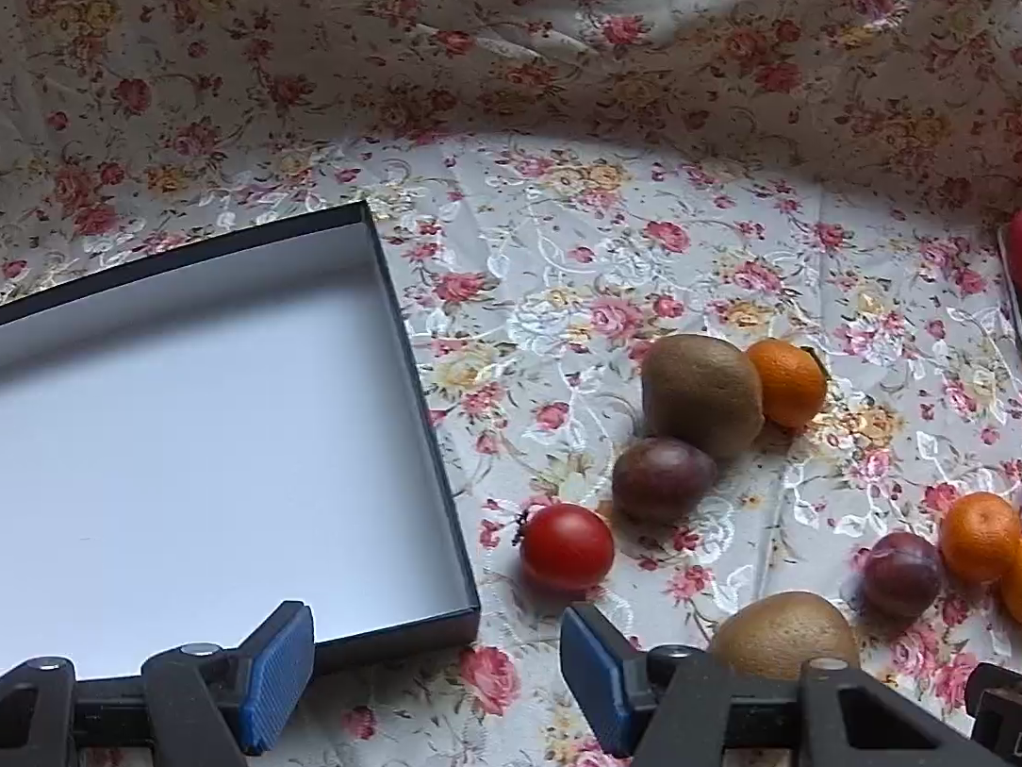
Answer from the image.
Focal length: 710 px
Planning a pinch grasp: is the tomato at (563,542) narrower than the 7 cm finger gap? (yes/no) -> Yes.
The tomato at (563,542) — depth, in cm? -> Depth: 25.5 cm.
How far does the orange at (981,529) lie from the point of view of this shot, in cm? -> Roughly 23.7 cm from the viewpoint.
